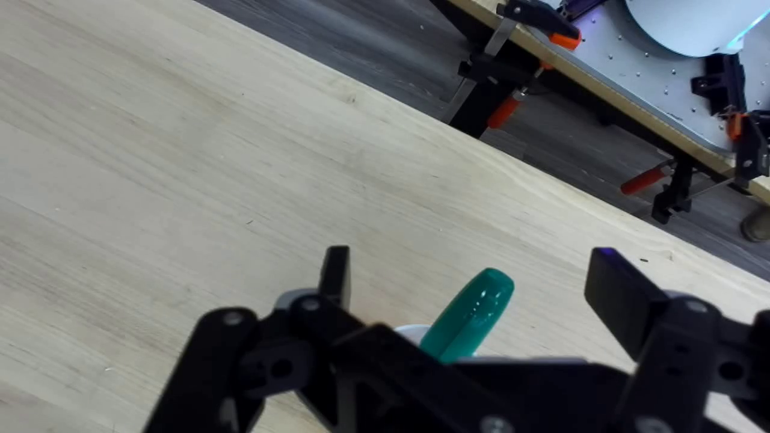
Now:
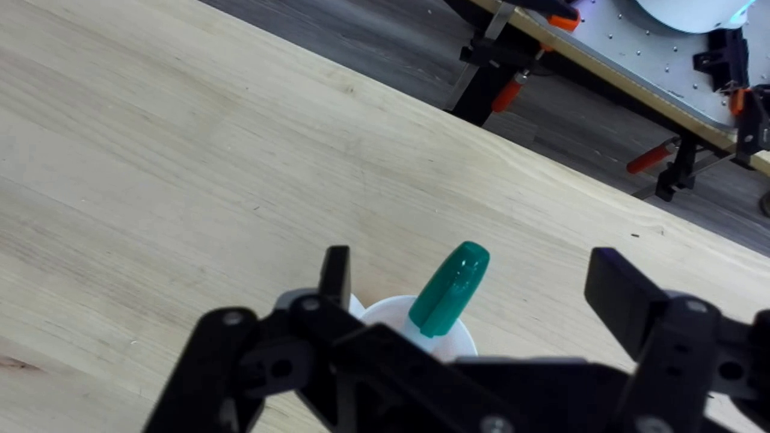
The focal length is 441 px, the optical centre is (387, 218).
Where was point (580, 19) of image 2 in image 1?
[580, 38]
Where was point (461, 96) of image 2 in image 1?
[457, 111]
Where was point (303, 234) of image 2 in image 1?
[299, 252]
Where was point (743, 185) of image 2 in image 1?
[725, 208]
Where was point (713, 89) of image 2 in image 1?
[711, 113]
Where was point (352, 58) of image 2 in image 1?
[344, 70]
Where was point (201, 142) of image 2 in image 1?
[191, 149]
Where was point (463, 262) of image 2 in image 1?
[483, 292]
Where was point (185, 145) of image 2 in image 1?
[174, 152]
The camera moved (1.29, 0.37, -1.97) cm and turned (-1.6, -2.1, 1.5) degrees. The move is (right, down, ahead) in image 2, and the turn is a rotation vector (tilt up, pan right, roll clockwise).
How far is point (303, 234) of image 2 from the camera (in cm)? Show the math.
Match in image 1: (299, 252)
Lens distortion: small
Without the rotation = (299, 252) rotated by (1.6, 2.1, -1.5) degrees = (317, 242)
Parallax in x = 317 − 303 = 14 px
Pixels from centre = 317 − 387 = -70 px
Depth = (focal length × move right − pixels from centre × move ahead) ÷ parallax = (441 × 1.29 − (-70) × (-1.97)) ÷ 14 = (568.89 − 137.9) ÷ 14 = 430.99 ÷ 14 = 30.8 cm
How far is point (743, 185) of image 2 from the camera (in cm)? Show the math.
Match in image 1: (725, 208)
Lens distortion: small
Without the rotation = (725, 208) rotated by (1.6, 2.1, -1.5) degrees = (751, 186)
Parallax in x = 751 − 743 = 8 px, too small to triangulate
Depth by eye ≈ 159.7 cm
